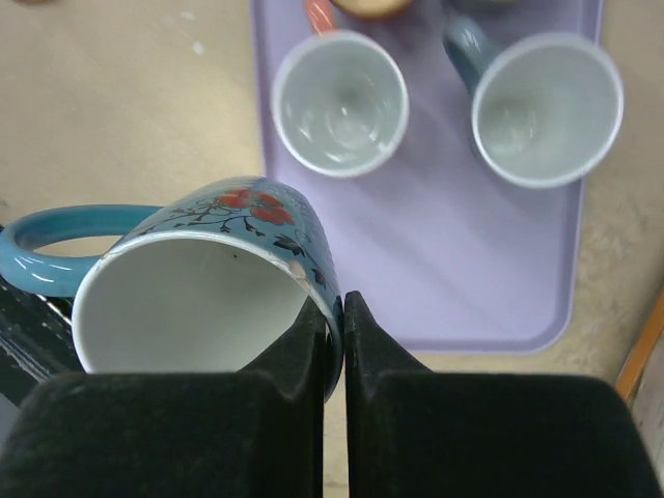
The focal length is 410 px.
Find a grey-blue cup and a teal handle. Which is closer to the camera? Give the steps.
Grey-blue cup: at (211, 274), depth ≈ 18.5 cm
Teal handle: at (471, 51), depth ≈ 20.8 cm
Comparison: 18.5 < 20.8
Answer: grey-blue cup
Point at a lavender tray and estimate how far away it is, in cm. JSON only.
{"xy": [460, 256], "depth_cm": 30.3}
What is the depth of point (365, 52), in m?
0.201
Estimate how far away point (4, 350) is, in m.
0.373
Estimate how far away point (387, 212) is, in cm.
30.2
